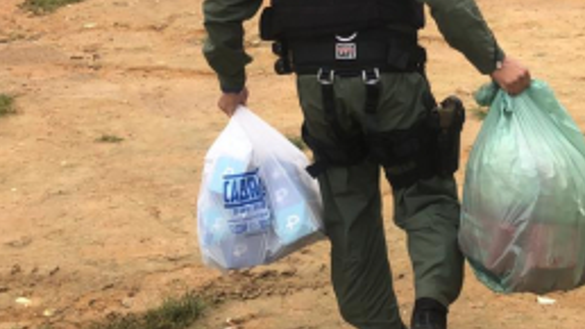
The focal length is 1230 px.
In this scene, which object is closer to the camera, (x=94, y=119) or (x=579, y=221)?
(x=579, y=221)

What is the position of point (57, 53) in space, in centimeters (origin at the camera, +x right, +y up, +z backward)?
(-157, 75, -849)

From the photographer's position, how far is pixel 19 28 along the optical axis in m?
9.47

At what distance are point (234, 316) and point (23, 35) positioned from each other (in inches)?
222

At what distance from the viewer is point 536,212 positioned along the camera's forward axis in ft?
10.0

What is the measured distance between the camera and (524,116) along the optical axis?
10.3 ft

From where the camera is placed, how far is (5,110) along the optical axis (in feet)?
22.5

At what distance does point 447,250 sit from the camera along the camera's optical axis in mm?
3262

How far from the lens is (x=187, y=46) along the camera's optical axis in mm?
8320

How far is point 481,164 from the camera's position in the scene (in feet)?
10.3

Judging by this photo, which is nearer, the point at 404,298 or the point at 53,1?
the point at 404,298

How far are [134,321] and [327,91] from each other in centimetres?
123

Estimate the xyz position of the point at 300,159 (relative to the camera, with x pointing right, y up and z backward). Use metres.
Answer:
(0.02, 0.01, -3.49)

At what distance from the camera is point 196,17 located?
920 centimetres

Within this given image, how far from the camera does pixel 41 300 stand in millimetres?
4397

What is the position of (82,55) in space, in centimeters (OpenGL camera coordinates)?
(-139, 73, -836)

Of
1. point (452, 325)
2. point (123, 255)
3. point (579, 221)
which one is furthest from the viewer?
point (123, 255)

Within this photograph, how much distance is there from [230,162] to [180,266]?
121cm

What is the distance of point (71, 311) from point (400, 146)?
5.08ft

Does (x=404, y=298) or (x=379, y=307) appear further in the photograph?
(x=404, y=298)

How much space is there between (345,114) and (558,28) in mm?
4758

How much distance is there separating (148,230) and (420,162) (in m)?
1.91

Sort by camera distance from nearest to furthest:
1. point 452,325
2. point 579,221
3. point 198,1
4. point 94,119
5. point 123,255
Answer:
1. point 579,221
2. point 452,325
3. point 123,255
4. point 94,119
5. point 198,1
